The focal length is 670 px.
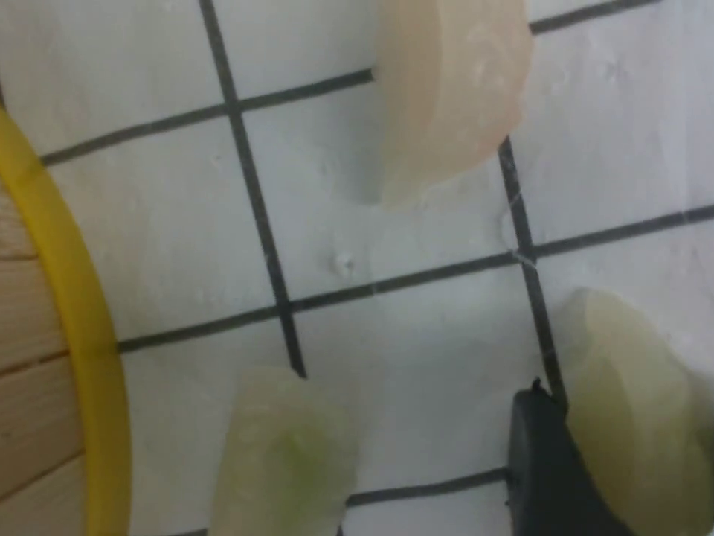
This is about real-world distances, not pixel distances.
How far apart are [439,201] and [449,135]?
0.013 meters

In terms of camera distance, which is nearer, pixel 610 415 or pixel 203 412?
pixel 610 415

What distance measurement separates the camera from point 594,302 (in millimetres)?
127

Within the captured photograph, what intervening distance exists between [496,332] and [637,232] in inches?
1.28

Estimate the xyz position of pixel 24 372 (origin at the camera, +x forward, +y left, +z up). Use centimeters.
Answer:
(11.3, 5.5, -1.7)

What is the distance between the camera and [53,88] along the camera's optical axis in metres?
0.143

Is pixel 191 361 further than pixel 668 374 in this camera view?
Yes

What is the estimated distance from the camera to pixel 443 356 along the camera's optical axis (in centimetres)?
13.3

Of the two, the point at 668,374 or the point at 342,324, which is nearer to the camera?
the point at 668,374

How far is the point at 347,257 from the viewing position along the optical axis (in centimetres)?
13.5

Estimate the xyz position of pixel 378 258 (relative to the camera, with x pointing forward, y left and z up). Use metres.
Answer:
(0.134, -0.004, 0.002)

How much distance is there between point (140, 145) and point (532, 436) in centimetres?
9.7

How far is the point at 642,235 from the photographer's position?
127 mm

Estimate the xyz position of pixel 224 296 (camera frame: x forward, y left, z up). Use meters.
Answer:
(0.139, 0.027, -0.006)

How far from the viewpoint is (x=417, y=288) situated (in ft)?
0.437

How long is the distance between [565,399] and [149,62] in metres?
0.107

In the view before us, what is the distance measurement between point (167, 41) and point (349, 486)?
3.84 inches

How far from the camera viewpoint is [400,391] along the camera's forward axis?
0.134 m

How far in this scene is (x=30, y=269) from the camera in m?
0.123

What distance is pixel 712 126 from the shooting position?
124 millimetres
